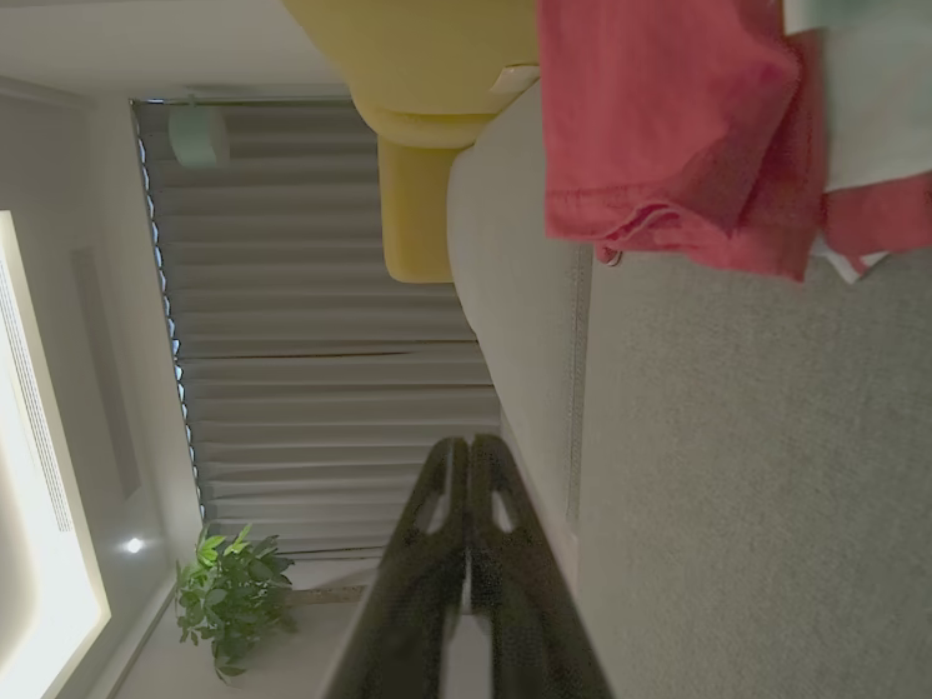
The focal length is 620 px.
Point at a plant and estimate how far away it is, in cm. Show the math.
Position in the image: (231, 583)
Edge pixels: (233, 541), (238, 673)
Apparent span = √((238 − 233)² + (673 − 541)²) = 132 px
True span ≈ 75.2 cm
Depth = focal length × true span / apparent span = 620 × 75.2 / 132 = 353.2 cm
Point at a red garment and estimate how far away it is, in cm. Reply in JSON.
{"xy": [681, 89], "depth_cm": 15.6}
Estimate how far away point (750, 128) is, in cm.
13.5
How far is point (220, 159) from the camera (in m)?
3.142
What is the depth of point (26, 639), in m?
2.749
